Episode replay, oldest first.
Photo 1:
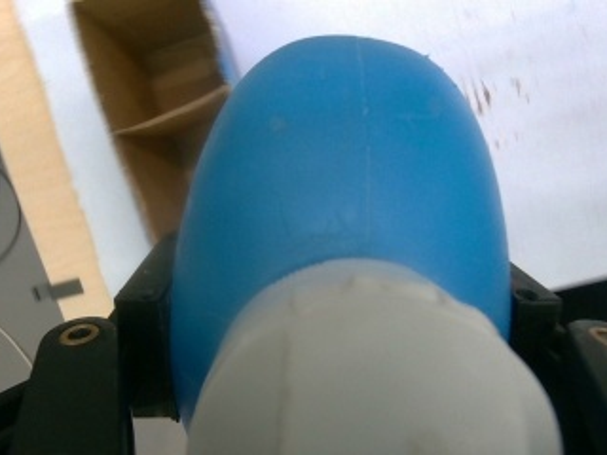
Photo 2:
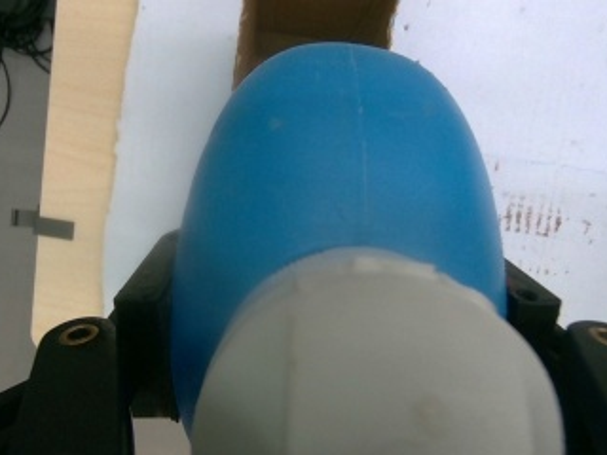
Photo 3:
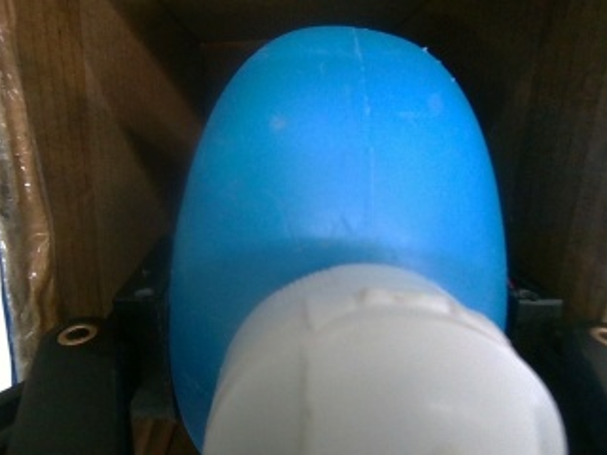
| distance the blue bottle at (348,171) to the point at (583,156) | 4.3 centimeters. |
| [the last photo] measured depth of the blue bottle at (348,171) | 7.0 centimeters. |
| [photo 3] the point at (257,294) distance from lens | 7.2 centimeters. |
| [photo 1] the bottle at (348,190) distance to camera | 8.1 centimeters. |
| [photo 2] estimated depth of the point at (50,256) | 44.7 centimeters. |
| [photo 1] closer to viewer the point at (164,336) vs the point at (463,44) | The point at (164,336). |
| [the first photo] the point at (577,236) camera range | 49.8 centimeters. |
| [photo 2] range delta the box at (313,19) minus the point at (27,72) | -64.2 centimeters. |
